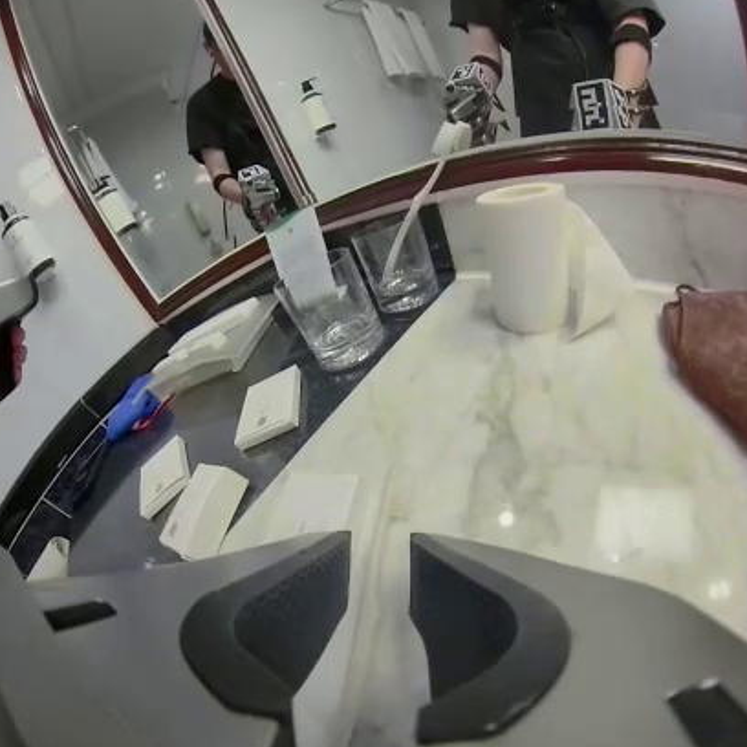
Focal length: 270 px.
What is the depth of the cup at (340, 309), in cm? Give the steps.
True span ~ 7.2 cm
Edge pixels: (300, 334), (366, 294)
Apparent span = sqrt((366 - 300)**2 + (334 - 294)**2) = 77 px
Depth = focal length * true span / apparent span = 270 * 7.2 / 77 = 25.2 cm
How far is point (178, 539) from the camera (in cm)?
14.4
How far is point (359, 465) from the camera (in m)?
0.176
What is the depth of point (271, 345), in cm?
38.1
